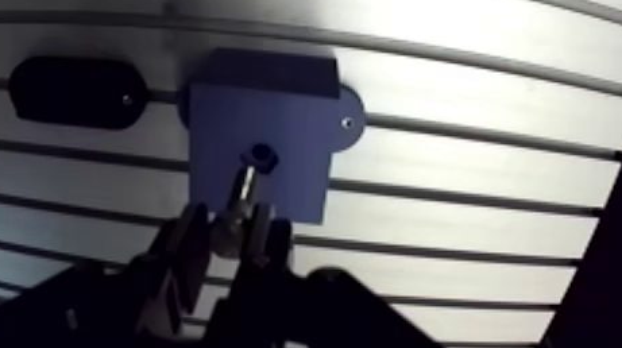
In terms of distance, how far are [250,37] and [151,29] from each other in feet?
0.21

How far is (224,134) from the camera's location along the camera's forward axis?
26.0 cm

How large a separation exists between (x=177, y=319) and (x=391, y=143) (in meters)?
0.23

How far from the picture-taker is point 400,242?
0.37 metres

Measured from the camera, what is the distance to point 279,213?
28.1 centimetres

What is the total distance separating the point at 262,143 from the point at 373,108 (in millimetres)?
88

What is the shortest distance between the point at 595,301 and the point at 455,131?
5.575 feet

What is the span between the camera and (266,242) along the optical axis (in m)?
0.15

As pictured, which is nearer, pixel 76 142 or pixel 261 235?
pixel 261 235

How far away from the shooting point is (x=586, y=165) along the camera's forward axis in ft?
1.11

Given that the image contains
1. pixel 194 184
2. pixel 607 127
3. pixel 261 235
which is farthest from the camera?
pixel 607 127

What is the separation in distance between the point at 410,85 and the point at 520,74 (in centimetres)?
7.3

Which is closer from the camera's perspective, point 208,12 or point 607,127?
point 208,12

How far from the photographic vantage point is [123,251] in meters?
0.39

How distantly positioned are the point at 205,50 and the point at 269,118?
8.6cm

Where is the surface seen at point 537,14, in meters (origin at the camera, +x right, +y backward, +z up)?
(0.141, -0.290, 0.100)

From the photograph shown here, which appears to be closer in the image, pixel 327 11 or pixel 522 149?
pixel 327 11

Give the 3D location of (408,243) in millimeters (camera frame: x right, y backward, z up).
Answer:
(71, -375, -51)

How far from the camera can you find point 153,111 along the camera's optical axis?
330 mm

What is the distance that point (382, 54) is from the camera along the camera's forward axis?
1.010ft

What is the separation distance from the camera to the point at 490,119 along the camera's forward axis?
1.066ft

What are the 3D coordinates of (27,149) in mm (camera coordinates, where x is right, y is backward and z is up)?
(-215, -349, 19)

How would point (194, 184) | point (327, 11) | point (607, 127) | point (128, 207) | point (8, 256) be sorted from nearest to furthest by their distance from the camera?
point (194, 184) < point (327, 11) < point (607, 127) < point (128, 207) < point (8, 256)
